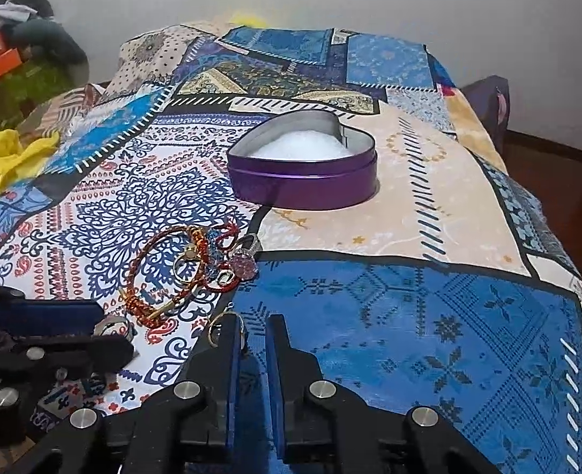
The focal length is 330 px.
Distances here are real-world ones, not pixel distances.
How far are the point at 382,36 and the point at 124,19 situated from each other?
1.302 meters

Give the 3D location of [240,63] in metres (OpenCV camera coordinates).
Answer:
(-0.062, -0.239, 0.409)

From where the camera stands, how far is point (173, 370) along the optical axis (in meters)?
0.127

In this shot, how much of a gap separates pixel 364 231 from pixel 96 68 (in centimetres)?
187.6

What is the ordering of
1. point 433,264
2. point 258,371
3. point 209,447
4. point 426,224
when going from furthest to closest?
point 426,224
point 433,264
point 258,371
point 209,447

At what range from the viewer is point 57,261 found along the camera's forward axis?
6.56 inches

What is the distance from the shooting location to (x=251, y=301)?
158 mm

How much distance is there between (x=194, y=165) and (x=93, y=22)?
5.479 ft

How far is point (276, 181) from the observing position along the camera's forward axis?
0.205 m

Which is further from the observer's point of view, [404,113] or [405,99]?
[405,99]

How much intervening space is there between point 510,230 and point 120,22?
5.833 ft

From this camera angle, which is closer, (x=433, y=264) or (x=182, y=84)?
(x=433, y=264)

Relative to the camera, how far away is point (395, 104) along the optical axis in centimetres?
57.2

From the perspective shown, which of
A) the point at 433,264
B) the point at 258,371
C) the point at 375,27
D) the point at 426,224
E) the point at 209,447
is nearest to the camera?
the point at 209,447

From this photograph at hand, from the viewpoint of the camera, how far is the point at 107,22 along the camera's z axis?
122.7 cm

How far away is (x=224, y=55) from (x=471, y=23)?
125.5 centimetres

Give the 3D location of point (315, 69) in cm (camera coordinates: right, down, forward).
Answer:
(6.4, -36.6, 66.3)

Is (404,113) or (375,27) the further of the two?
(375,27)

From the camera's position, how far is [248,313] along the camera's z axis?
0.503 ft

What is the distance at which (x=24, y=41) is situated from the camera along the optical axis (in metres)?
0.985

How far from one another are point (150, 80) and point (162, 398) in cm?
60.9

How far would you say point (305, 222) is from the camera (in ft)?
0.657

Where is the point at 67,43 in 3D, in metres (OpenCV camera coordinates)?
(-1.096, -1.017, 1.192)
